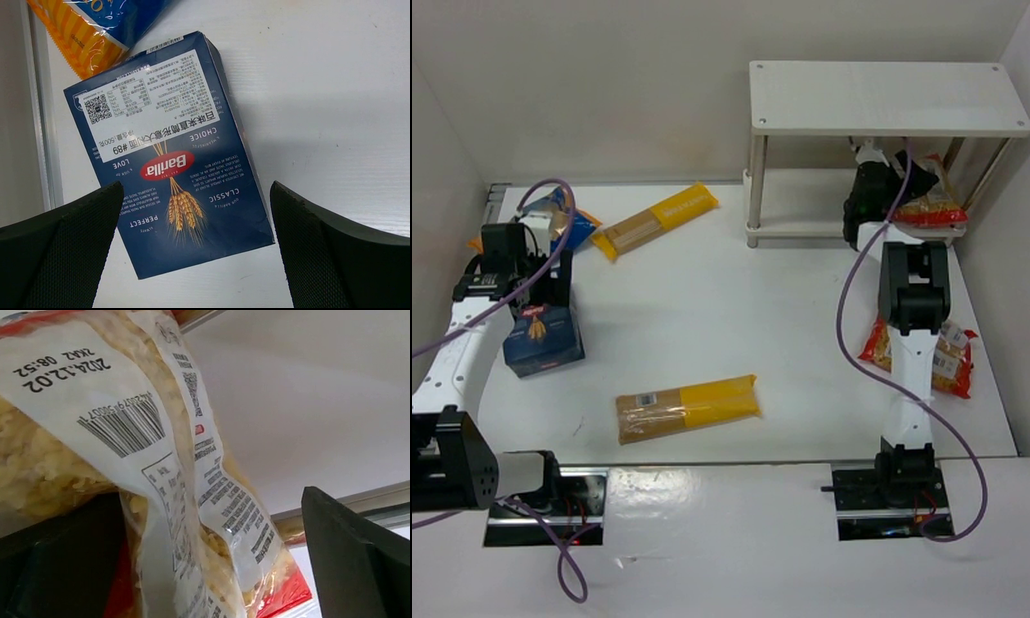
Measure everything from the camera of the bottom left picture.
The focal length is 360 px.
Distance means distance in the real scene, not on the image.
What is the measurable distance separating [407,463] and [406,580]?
0.651 feet

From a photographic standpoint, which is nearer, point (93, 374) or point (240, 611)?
point (93, 374)

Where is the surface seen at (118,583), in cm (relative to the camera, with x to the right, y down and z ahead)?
(-3.0, 4.2, 12.7)

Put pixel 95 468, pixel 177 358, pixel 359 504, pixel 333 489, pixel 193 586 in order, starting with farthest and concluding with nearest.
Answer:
pixel 333 489
pixel 359 504
pixel 177 358
pixel 193 586
pixel 95 468

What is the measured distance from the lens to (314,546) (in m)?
0.13

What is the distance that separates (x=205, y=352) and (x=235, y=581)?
0.17m

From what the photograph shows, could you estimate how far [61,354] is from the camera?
109mm

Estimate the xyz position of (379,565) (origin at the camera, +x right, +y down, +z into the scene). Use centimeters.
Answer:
(3.7, 2.2, 7.4)

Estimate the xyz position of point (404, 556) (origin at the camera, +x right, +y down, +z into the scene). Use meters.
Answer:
(0.042, 0.020, 0.074)

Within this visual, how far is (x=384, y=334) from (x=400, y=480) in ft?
0.33

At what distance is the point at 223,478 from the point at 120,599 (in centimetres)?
8.0

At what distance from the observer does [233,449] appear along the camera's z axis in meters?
0.28

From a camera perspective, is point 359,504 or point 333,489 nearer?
point 359,504

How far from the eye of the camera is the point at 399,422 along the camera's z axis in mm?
224

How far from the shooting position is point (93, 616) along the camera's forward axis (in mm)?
119

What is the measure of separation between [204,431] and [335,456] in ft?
0.39

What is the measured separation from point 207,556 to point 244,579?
27mm

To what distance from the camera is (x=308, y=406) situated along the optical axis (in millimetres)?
244

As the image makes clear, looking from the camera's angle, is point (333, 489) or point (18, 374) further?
point (333, 489)

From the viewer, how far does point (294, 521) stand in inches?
8.98

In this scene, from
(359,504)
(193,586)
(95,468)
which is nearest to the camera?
(95,468)

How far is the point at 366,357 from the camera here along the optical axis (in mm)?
218

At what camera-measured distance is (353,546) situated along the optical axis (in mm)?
89
